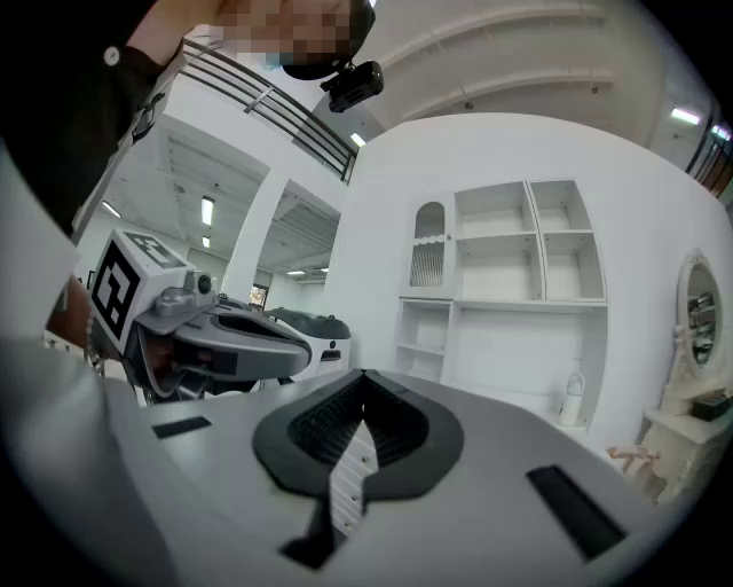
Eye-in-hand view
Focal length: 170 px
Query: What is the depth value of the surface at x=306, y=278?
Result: Approx. 578 centimetres.
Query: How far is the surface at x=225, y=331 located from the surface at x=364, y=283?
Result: Approx. 143 centimetres.
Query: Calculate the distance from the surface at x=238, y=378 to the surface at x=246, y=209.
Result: Approx. 347 centimetres.
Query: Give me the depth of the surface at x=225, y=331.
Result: Approx. 11 centimetres.
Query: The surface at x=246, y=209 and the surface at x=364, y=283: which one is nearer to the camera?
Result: The surface at x=364, y=283.
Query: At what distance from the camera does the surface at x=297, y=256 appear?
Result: Approx. 455 centimetres.
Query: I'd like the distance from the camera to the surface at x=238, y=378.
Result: Approx. 10 centimetres.
